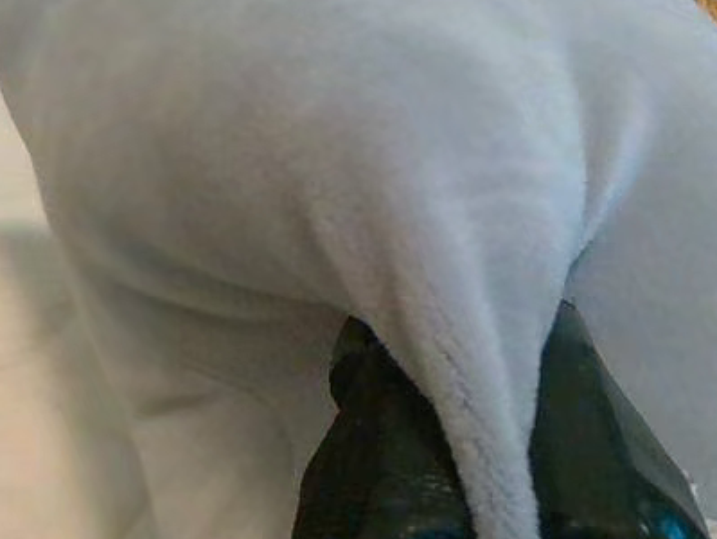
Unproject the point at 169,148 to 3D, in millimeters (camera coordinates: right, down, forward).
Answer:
(-27, -18, 110)

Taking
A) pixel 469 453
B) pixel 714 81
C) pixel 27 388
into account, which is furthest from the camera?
pixel 27 388

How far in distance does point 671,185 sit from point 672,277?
14 millimetres

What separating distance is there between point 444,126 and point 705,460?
0.057 m

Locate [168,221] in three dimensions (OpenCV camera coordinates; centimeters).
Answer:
(-3.0, -0.7, 11.8)

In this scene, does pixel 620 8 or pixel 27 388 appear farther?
pixel 27 388

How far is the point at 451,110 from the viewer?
0.078 metres

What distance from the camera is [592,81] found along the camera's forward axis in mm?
110

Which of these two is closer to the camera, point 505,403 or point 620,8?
point 505,403

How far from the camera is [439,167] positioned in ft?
0.236

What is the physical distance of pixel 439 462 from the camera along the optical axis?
6.2 cm

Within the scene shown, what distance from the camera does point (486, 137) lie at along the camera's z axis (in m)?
0.077

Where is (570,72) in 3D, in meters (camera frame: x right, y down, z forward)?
(0.032, -0.029, 0.108)

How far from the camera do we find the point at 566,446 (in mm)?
62

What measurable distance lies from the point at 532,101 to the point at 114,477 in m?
0.262

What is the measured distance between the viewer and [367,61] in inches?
3.33

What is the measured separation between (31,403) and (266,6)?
0.266 metres

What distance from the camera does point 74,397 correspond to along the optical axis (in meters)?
0.328

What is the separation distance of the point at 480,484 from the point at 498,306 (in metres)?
0.016

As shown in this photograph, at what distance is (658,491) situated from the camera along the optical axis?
0.198 ft

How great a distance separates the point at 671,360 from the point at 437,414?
5.3 centimetres

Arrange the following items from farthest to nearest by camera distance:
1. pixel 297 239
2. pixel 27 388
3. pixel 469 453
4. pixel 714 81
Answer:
pixel 27 388 > pixel 714 81 > pixel 297 239 > pixel 469 453

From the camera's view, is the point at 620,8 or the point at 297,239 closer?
the point at 297,239
